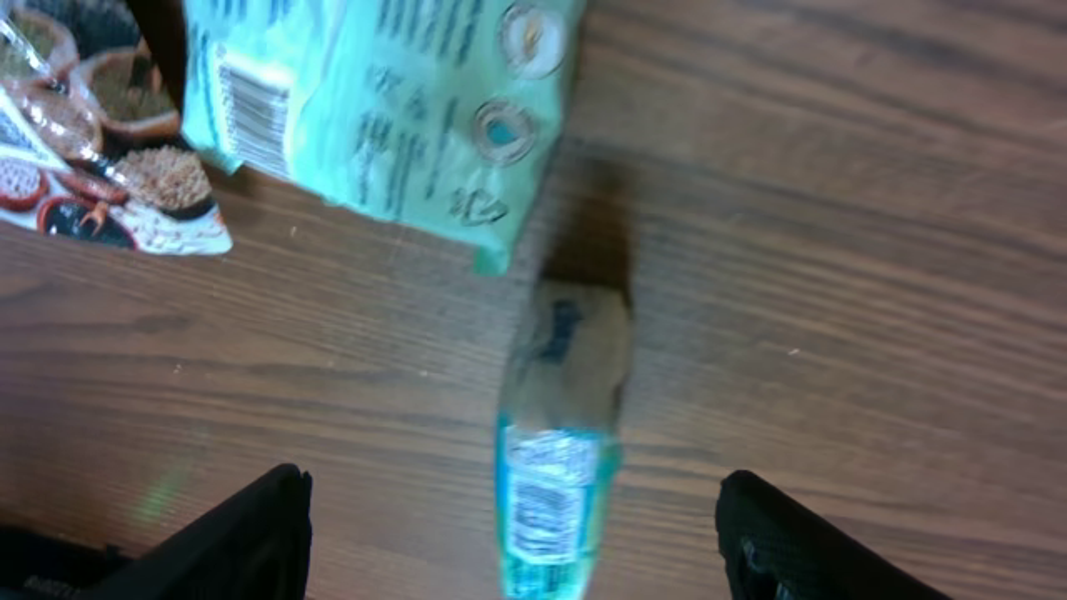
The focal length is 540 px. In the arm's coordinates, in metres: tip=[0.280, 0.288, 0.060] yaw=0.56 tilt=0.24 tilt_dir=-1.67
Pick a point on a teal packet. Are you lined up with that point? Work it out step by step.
Teal packet: pixel (387, 100)
Going straight down, the gripper lands at: (537, 440)
Offset right in the image ≈ -0.033 m
Offset up in the image ≈ 0.055 m
Image right, in the arm's axes = (cos(yaw), sin(yaw)) = (cos(0.56), sin(0.56)) = (0.847, 0.531)
Image up, in the arm's axes = (-sin(yaw), cos(yaw)) = (-0.531, 0.847)
Move = offset right × image right + offset up × image up = -0.033 × (0.847, 0.531) + 0.055 × (-0.531, 0.847) = (-0.057, 0.029) m
Target = tip + move = (0.280, 0.288) + (-0.057, 0.029) = (0.223, 0.317) m
Distance to move = √((-0.057)² + 0.029²) = 0.064 m
Lined up (within 0.02 m)? 0.064 ≥ 0.02, so no
